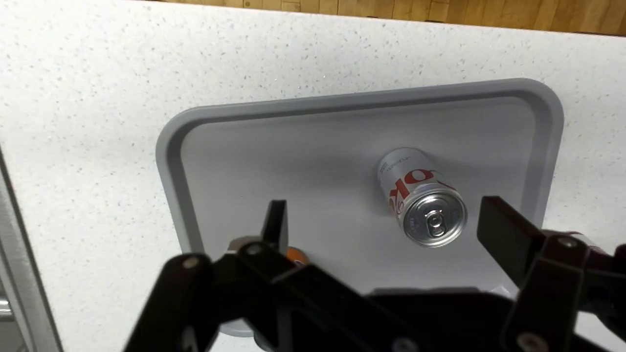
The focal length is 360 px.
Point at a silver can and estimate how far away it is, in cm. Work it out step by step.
Pixel: (415, 187)
Opposite edges: (392, 211), (445, 183)
Span in the image = sqrt((445 - 392)^2 + (211 - 183)^2) = 60 px
True span ≈ 5.1 cm
Depth = focal length * true span / span in the image = 360 * 5.1 / 60 = 30.6 cm
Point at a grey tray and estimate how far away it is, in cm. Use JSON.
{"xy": [303, 147], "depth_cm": 37.6}
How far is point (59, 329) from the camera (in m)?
0.47
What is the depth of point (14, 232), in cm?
40.0
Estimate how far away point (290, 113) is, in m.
0.35
